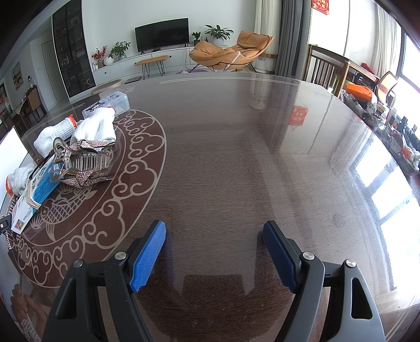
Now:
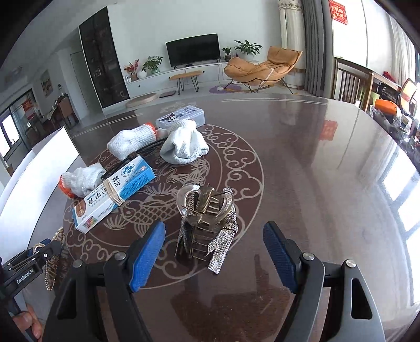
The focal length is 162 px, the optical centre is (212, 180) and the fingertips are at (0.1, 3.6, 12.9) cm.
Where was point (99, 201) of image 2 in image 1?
[22, 205]
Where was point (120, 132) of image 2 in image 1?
[43, 130]
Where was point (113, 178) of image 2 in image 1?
[33, 180]
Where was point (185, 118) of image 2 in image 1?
[104, 106]
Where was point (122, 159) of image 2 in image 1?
[45, 156]
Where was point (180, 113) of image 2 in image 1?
[104, 101]
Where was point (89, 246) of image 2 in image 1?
[22, 246]
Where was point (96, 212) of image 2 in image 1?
[20, 215]
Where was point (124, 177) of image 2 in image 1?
[38, 179]
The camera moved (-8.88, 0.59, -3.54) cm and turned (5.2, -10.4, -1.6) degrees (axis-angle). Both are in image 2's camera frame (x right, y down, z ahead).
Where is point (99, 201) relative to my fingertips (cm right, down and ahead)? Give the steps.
Same point in image 1: (22, 205)
Lens distortion: too large to triangulate
Depth by eye ~ 17.9 cm
Right of the camera ~ -15.3 cm
Down from the camera ~ 2.9 cm
Offset = (right, down, depth) - fingertips = (-15.3, 2.9, 17.9) - (0.1, 3.6, 12.9) = (-15.4, -0.7, 5.0) cm
If I closed now, would that point be between the fingertips? no
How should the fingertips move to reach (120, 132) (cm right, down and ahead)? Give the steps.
Same point in image 1: (43, 130)
Lens distortion: too large to triangulate
Depth by eye ~ 22.4 cm
Right of the camera ~ -14.9 cm
Down from the camera ~ -7.7 cm
Offset = (right, down, depth) - fingertips = (-14.9, -7.7, 22.4) - (0.1, 3.6, 12.9) = (-15.0, -11.3, 9.5) cm
If I closed now, would that point be between the fingertips? no
